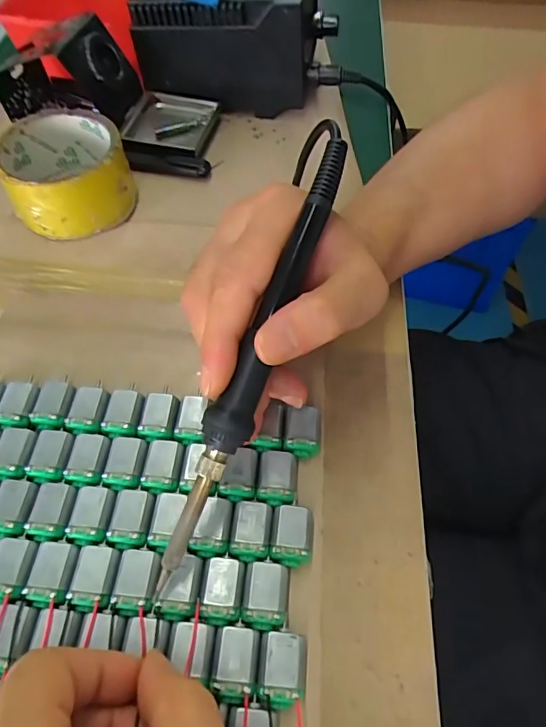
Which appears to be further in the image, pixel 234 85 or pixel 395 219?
pixel 234 85

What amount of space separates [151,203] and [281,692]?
31.8cm

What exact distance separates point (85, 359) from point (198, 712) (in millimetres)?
194

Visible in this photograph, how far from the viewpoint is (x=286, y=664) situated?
196 millimetres

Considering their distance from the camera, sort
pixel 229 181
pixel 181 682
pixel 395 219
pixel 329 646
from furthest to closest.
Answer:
1. pixel 229 181
2. pixel 395 219
3. pixel 329 646
4. pixel 181 682

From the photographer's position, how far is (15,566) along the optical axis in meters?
0.216

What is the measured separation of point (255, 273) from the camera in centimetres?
20.2

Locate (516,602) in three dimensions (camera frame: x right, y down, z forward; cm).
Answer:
(16.5, 16.2, 32.3)

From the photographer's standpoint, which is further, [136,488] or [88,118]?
[88,118]

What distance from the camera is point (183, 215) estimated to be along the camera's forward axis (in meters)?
0.353

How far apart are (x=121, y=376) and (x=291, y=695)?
0.179m

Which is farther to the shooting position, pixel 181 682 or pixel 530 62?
pixel 530 62

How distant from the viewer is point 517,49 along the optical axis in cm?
78.1

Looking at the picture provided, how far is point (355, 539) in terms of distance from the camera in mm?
238

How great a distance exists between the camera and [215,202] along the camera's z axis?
0.364 meters

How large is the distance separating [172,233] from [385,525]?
9.44 inches

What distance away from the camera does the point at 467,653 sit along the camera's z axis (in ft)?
1.025

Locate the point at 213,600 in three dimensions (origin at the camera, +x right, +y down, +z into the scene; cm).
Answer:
(-2.6, 10.4, 20.8)

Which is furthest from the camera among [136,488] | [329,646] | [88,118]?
[88,118]

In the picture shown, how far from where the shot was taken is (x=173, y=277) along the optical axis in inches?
12.68

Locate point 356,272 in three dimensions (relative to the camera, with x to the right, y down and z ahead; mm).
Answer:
(37, -40, 210)

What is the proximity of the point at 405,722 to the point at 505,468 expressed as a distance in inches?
8.47

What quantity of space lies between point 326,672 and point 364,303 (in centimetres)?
16.0
